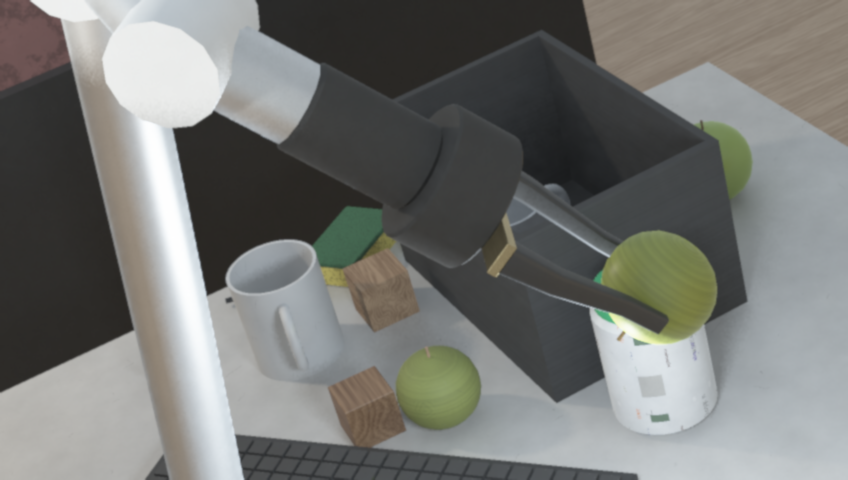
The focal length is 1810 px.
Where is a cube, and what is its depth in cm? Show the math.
Location: (381, 290)
Edge pixels: (367, 258), (396, 321)
Size in pixels = √((396 − 367)² + (321 − 258)²) = 69 px
Physical size ≈ 6.6 cm
Depth = focal length × physical size ÷ size in pixels = 1810 × 6.6 ÷ 69 = 173.1 cm
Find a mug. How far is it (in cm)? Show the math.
Location: (288, 315)
Edge pixels: (263, 245), (308, 376)
Size in pixels = √((308 − 263)² + (376 − 245)²) = 139 px
Physical size ≈ 12.9 cm
Depth = focal length × physical size ÷ size in pixels = 1810 × 12.9 ÷ 139 = 168.0 cm
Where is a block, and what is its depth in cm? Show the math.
Location: (367, 408)
Edge pixels: (352, 376), (382, 441)
Size in pixels = √((382 − 352)² + (441 − 376)²) = 72 px
Physical size ≈ 6.1 cm
Depth = focal length × physical size ÷ size in pixels = 1810 × 6.1 ÷ 72 = 153.3 cm
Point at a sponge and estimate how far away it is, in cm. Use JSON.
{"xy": [350, 242], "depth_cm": 178.9}
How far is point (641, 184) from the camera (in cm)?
149.6
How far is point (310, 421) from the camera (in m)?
1.615
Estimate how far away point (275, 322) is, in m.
1.635
